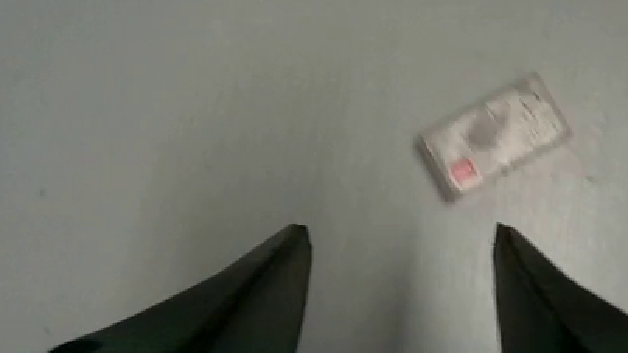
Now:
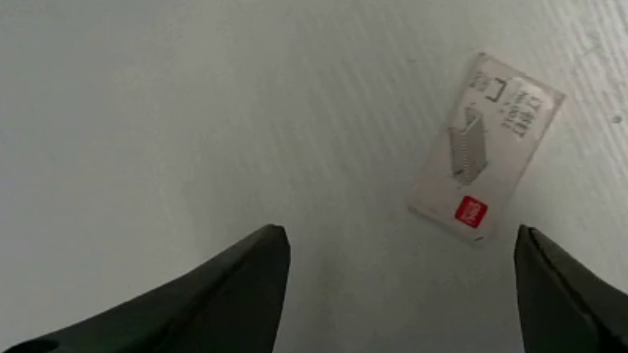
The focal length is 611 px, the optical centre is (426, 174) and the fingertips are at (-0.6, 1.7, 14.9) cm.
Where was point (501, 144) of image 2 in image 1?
[513, 139]
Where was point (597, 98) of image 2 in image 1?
[586, 156]
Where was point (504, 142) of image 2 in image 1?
[516, 138]
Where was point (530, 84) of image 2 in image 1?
[555, 114]
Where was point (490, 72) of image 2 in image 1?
[534, 87]
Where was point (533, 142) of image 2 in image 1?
[536, 152]
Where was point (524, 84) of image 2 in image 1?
[551, 111]
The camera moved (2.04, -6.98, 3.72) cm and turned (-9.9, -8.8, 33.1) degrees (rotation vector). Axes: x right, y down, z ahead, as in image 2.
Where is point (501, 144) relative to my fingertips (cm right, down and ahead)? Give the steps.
In image 1: (513, 139)
Lens distortion: small
Corrected for the turn = (513, 139) rotated by (9.9, 8.8, -33.1) degrees = (544, -39)
Disparity in y = -39 − 144 = -183 px
Pixels from centre = -39 − 174 = -213 px
Depth = (focal length × move down − pixels from centre × move ahead) / disparity = (611 × (-6.98) − (-213) × 3.72) / (-183) = (-4264.78 − (-792.36)) / (-183) = -3472.42 / (-183) = 19.0 cm
Right of the camera = (x − centre x) × depth / focal length = (501 − 426) × 19.0 / 611 = 2.3 cm
Down from the camera = (y − centre y) × depth / focal length = (144 − 174) × 19.0 / 611 = -0.9 cm
From the fingertips = (right, down, depth) − fingertips = (2.3, -0.9, 19.0) − (-0.6, 1.7, 14.9) = (2.9, -2.6, 4.1) cm
Would the fingertips close on that exact spot? no
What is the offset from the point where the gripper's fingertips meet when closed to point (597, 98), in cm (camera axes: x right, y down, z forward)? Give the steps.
In image 1: (586, 156)
Lens distortion: small
Corrected for the turn = (586, 156) rotated by (9.9, 8.8, -33.1) degrees = (622, -70)
Disparity in y = -70 − 98 = -168 px
Pixels from centre = -70 − 174 = -244 px
Depth = (focal length × move down − pixels from centre × move ahead) / disparity = (611 × (-6.98) − (-244) × 3.72) / (-168) = (-4264.78 − (-907.68)) / (-168) = -3357.1 / (-168) = 20.0 cm
Right of the camera = (x − centre x) × depth / focal length = (597 − 426) × 20.0 / 611 = 5.6 cm
Down from the camera = (y − centre y) × depth / focal length = (98 − 174) × 20.0 / 611 = -2.5 cm
From the fingertips = (right, down, depth) − fingertips = (5.6, -2.5, 20.0) − (-0.6, 1.7, 14.9) = (6.2, -4.2, 5.1) cm
Would the fingertips close on that exact spot? no
